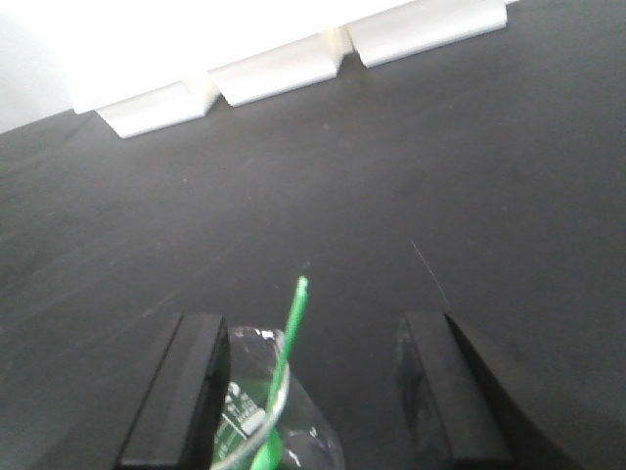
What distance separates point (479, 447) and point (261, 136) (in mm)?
391

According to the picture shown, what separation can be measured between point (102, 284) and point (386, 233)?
0.215 m

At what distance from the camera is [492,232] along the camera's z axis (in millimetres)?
244

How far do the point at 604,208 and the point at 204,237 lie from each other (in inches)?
9.71

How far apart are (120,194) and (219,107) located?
149mm

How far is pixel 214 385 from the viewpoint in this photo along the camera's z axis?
91mm

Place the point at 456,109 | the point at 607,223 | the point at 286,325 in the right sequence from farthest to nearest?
the point at 456,109 → the point at 286,325 → the point at 607,223

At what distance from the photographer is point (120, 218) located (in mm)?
427

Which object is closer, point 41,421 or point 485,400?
point 485,400

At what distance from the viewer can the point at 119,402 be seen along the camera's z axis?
8.0cm

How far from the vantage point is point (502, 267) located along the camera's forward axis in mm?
224

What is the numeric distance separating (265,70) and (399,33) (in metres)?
0.138

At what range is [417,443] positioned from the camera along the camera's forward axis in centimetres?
8.9

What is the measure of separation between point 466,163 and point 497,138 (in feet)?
0.090

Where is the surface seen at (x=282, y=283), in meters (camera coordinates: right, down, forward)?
(-0.018, 0.037, 0.279)

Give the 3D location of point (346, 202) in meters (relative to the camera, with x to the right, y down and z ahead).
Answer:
(0.022, -0.011, 0.313)

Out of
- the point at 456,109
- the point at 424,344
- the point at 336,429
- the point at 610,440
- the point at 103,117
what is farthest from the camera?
the point at 103,117

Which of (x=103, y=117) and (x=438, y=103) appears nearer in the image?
(x=438, y=103)

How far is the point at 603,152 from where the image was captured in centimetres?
25.6

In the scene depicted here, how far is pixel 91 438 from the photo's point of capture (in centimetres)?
7.2

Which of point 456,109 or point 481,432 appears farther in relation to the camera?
point 456,109

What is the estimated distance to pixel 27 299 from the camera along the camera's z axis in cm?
38.2

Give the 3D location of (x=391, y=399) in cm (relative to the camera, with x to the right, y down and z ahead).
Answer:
(3.2, 7.2, 19.5)
